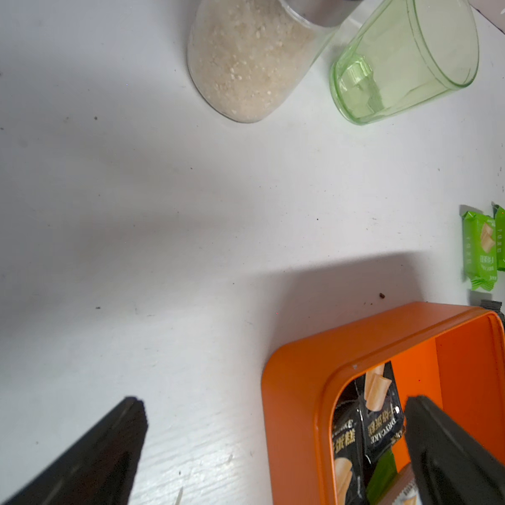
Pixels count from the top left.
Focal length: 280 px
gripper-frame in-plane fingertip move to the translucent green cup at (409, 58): 7.8 centimeters to the right, then 10.6 centimeters up
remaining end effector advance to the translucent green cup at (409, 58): 13.4 centimeters
